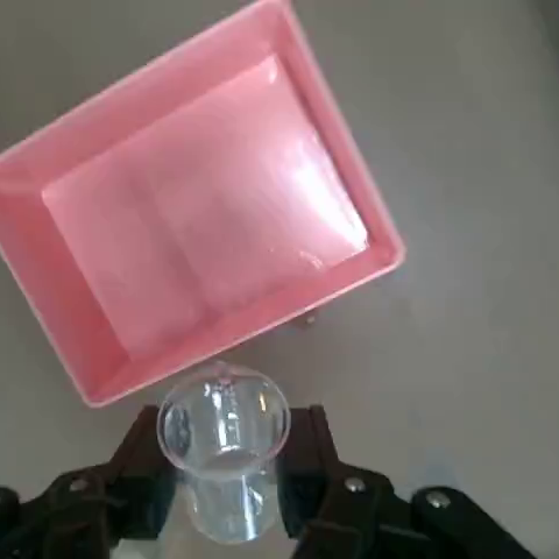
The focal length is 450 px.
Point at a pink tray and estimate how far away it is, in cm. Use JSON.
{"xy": [200, 204], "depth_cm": 48.4}
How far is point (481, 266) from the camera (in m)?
0.47
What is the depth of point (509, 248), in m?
0.47
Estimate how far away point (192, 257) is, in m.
0.49
